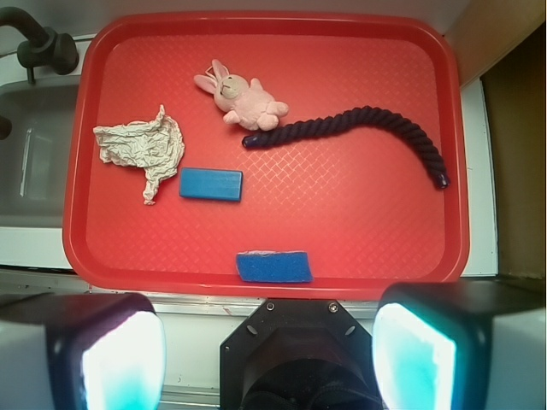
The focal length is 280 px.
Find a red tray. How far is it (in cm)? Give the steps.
Location: (359, 222)
Endpoints: (72, 149), (465, 159)
Apparent span = √((465 - 72)² + (159 - 149)²) = 393 px
Actual span ≈ 42.5 cm
Distance = focal length · actual span / apparent span = 280 · 42.5 / 393 = 30.3 cm
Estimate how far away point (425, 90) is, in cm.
30.5
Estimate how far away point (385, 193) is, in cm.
29.5
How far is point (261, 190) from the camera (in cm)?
30.1
